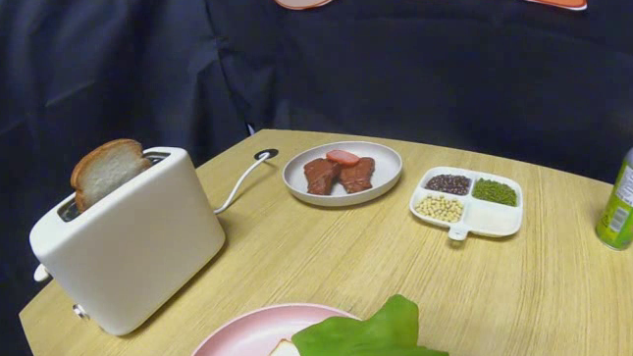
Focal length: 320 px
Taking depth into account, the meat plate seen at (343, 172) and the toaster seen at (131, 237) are 35.6 centimeters apart.
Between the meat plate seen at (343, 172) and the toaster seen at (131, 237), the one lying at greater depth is the meat plate.
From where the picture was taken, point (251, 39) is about 97.1 centimeters away.
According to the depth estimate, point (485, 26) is 51.8 centimeters from the camera.
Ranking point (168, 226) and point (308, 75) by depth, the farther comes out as point (308, 75).
